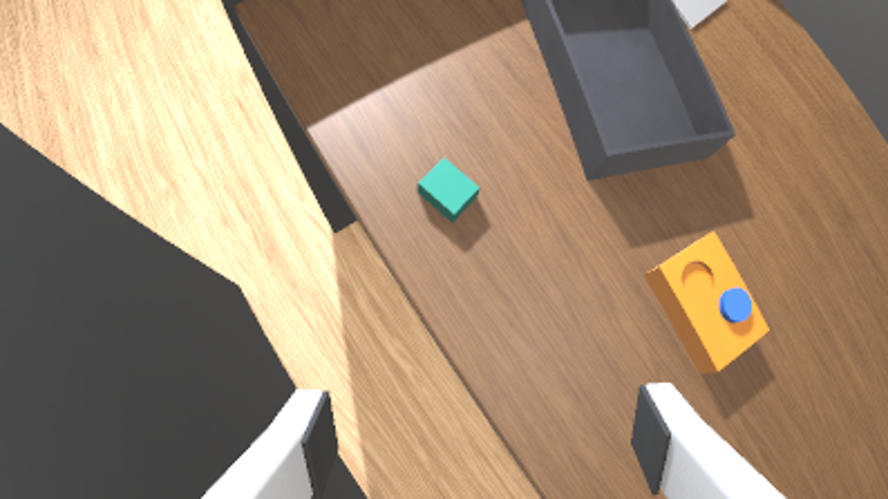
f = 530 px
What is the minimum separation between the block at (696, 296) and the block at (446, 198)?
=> 7 inches
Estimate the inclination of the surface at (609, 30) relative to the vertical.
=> 90°
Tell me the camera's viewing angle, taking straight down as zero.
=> 15°
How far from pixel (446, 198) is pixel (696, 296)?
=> 9 inches
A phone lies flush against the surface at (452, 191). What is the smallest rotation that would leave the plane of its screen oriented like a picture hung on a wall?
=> 89°
